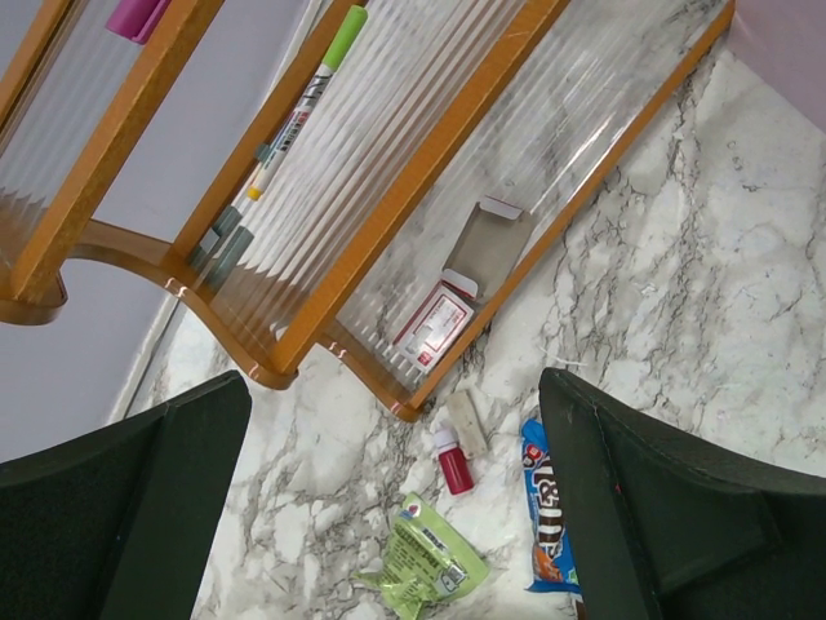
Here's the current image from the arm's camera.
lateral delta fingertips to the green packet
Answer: 1.9 cm right
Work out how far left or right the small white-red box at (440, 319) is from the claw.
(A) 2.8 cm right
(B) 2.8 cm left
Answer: (A)
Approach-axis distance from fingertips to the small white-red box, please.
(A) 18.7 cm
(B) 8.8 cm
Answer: (A)
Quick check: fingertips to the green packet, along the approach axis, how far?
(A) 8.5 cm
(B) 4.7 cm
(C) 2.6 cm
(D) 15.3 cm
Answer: (C)
